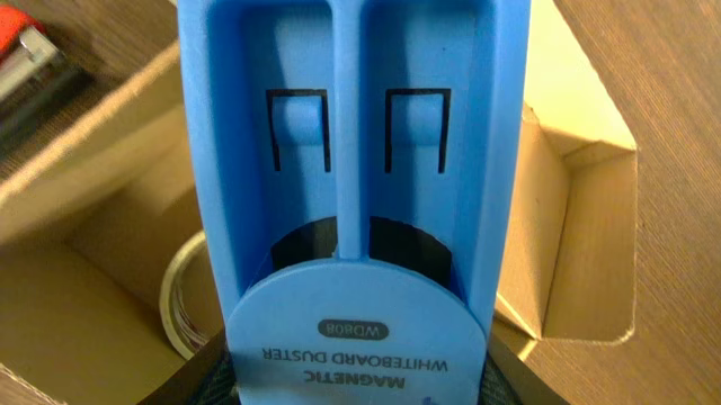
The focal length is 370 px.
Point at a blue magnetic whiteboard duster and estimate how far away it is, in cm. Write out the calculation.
Position in the image: (354, 95)
Edges: (199, 202), (509, 202)
Span in the image = 509 - 199 = 310 px
True span ≈ 5.2 cm
Depth = focal length × true span / span in the image = 370 × 5.2 / 310 = 6.2 cm
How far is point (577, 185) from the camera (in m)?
0.221
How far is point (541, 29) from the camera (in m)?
0.193
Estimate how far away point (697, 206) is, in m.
0.346
